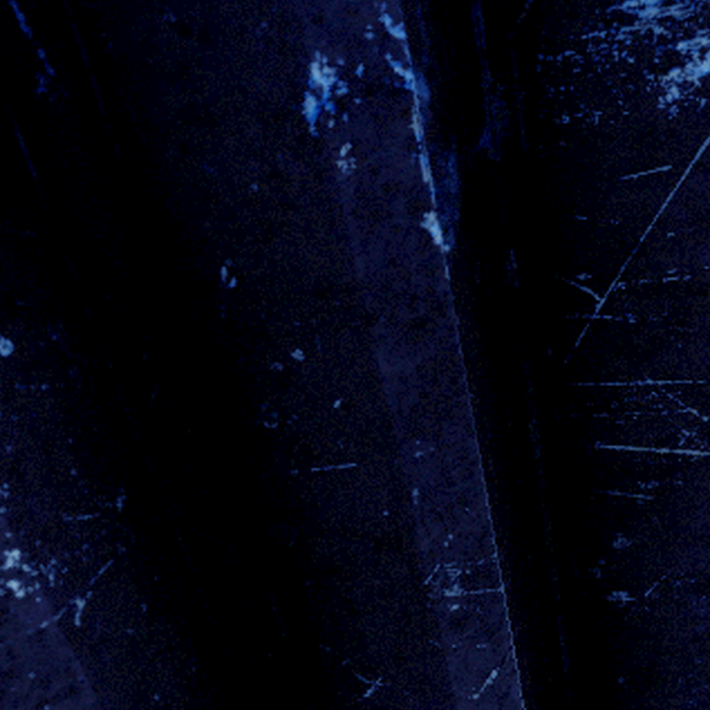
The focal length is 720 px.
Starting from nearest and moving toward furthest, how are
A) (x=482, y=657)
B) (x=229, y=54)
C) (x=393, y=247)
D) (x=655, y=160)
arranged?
1. (x=229, y=54)
2. (x=393, y=247)
3. (x=482, y=657)
4. (x=655, y=160)

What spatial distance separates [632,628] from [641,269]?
598 millimetres

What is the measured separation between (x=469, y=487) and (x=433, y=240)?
285 millimetres

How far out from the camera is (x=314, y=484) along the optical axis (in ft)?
2.73

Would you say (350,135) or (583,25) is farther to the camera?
(583,25)

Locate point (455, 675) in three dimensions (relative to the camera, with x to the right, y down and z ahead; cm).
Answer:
(13, 42, 89)

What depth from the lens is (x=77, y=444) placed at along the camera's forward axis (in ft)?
2.30

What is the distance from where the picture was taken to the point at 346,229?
73cm

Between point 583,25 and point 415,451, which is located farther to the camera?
point 583,25

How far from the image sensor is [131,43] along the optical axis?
716 mm

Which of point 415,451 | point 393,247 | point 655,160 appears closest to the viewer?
point 393,247

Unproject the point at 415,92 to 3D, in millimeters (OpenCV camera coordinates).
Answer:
(51, -238, 752)

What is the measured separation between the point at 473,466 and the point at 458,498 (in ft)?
0.13

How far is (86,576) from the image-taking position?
677mm

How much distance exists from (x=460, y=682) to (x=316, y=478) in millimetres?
345

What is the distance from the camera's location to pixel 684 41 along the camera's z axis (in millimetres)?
935

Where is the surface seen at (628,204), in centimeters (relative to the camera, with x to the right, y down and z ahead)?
(34, -17, 100)

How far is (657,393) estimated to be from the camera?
1.06 metres

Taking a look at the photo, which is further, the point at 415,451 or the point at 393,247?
the point at 415,451

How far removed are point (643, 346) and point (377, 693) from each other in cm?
60

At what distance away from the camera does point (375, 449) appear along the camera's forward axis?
2.63 feet

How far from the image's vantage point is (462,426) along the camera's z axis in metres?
0.83

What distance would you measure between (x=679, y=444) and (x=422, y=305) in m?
0.53
